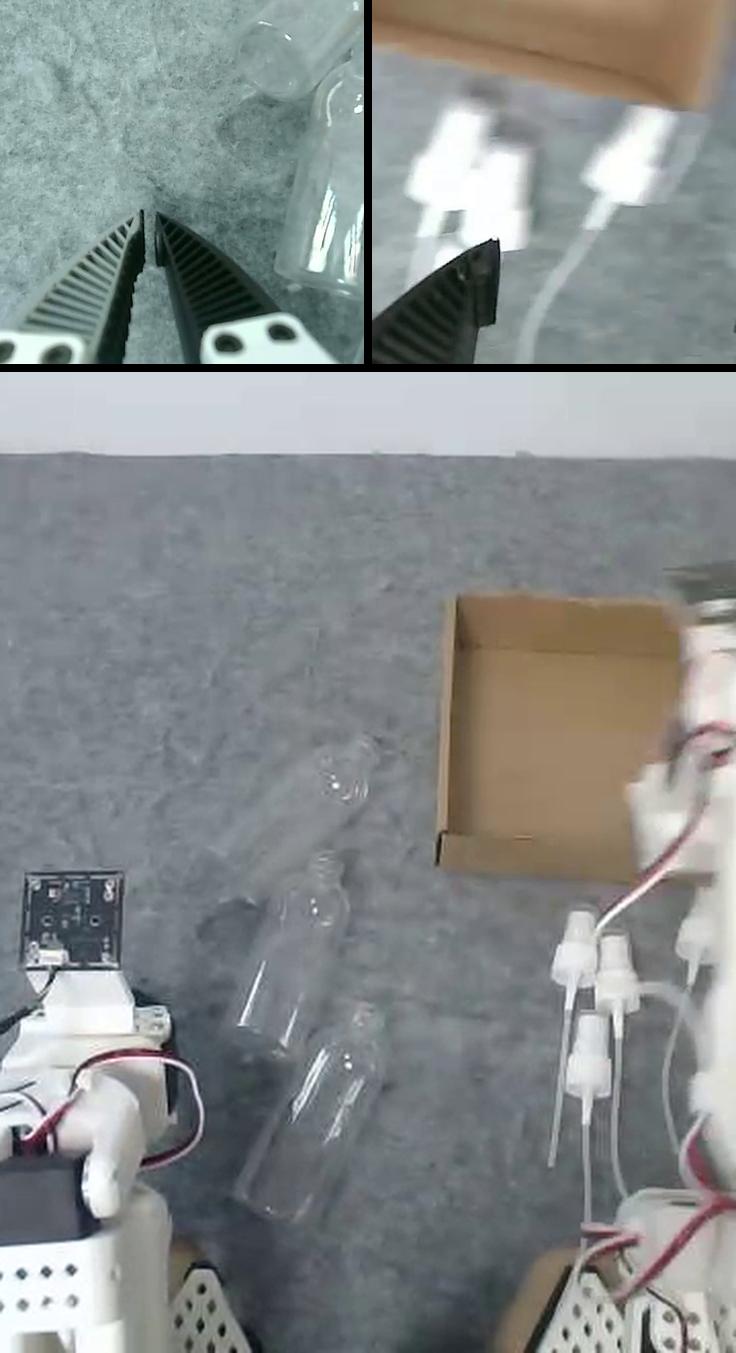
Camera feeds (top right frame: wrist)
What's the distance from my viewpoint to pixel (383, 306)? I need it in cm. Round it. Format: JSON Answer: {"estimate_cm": 24}
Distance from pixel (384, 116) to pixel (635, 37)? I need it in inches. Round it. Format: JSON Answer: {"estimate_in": 4}
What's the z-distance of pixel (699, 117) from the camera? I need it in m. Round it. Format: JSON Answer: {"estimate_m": 0.21}
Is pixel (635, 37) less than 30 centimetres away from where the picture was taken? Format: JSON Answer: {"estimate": true}
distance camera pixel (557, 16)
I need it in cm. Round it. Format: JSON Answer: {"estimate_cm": 20}
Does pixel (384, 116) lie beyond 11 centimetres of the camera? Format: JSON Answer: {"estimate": true}
